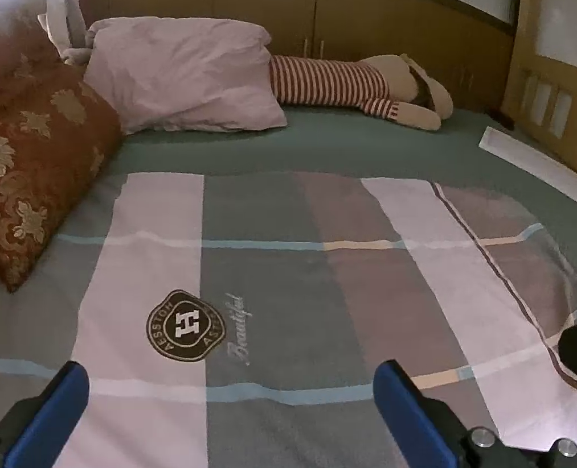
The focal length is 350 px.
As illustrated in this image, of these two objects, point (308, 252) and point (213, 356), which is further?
point (308, 252)

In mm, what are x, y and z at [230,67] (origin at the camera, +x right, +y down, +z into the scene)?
(-126, -412, 787)

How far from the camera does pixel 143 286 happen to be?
0.346 m

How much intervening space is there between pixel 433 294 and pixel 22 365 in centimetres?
45.6

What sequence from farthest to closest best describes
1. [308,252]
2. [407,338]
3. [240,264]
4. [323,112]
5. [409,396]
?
[323,112] → [308,252] → [240,264] → [407,338] → [409,396]

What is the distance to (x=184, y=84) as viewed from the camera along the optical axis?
0.716 meters

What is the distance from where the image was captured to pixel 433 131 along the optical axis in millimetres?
994

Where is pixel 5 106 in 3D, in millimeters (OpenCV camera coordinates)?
(-353, -180, 322)

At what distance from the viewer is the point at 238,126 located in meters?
0.738

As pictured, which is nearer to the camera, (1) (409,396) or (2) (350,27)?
(1) (409,396)

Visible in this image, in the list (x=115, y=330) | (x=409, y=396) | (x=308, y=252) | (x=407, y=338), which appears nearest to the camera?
(x=409, y=396)

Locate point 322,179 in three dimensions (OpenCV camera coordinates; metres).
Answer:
(0.060, -0.094, 0.602)

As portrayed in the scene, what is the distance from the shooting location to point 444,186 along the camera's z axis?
662 millimetres

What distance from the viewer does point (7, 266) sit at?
11.80 inches

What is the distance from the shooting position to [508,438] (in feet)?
0.816

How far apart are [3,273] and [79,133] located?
240 millimetres

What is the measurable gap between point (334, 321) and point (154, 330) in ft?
0.586

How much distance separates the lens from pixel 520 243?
53.4 cm

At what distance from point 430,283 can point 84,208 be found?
1.604ft

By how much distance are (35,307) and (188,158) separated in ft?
1.303

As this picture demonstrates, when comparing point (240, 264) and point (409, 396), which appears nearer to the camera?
point (409, 396)

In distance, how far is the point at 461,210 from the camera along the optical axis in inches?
23.10

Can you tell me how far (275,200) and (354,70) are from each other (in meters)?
0.709
